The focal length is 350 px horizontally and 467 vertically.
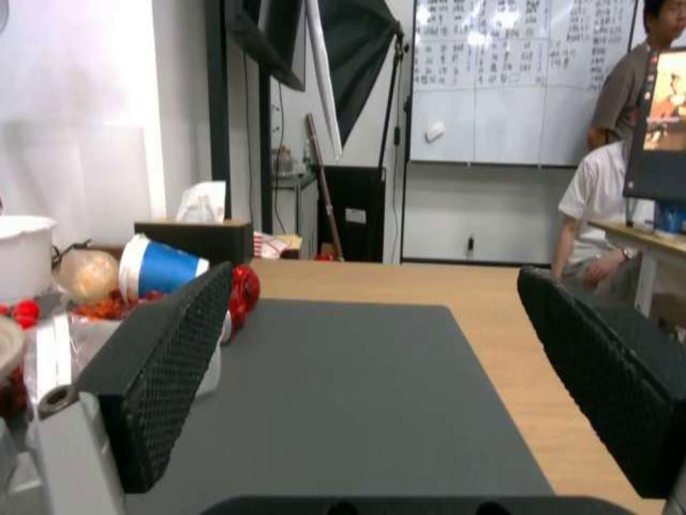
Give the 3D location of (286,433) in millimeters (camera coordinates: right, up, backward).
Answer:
(-56, -127, -339)

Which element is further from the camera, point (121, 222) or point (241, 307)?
point (121, 222)

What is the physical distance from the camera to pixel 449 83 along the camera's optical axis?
2.45 metres

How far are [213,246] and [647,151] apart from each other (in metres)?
1.31

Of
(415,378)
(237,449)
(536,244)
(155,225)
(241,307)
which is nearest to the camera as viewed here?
(237,449)

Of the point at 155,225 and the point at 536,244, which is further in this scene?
the point at 536,244

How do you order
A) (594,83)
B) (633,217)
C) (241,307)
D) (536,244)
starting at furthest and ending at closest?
1. (536,244)
2. (594,83)
3. (633,217)
4. (241,307)

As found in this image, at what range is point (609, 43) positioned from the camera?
236.1 cm

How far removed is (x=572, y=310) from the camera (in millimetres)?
93

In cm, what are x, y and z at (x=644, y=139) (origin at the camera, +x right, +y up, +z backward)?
(95.4, 28.5, -109.6)

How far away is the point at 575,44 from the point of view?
2.37m

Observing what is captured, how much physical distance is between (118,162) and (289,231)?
3.785ft

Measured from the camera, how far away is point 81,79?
796mm

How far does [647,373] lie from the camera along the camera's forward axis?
72 millimetres

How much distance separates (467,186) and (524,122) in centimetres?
58.0

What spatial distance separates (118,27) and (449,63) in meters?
2.16

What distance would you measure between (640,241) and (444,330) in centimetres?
104.9

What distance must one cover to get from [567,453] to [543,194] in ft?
9.93

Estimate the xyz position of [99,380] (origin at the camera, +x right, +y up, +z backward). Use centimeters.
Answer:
(-4.9, -1.8, -6.9)

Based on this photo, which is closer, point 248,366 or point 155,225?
point 248,366

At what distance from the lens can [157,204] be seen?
0.82m

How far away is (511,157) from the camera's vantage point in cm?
252.2

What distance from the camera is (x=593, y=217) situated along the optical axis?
1.71 meters
